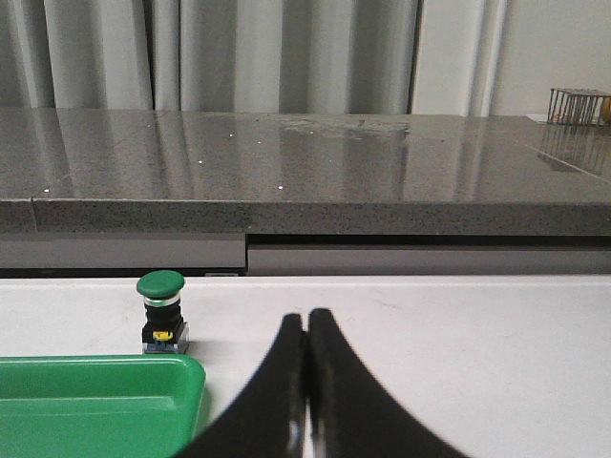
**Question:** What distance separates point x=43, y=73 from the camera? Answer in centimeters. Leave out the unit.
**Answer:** 110.3

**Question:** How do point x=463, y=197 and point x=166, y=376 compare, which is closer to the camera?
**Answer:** point x=166, y=376

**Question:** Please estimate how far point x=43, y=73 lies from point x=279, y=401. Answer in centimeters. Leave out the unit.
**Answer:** 124.4

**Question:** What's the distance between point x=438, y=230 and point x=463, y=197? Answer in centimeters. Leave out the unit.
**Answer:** 5.1

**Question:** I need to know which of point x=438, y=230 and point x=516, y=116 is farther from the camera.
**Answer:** point x=516, y=116

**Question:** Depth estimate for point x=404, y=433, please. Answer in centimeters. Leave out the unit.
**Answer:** 6.5

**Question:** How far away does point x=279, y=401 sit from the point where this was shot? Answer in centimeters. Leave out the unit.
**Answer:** 7.5

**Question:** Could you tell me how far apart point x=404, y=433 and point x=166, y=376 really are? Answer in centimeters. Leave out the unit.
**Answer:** 34.9

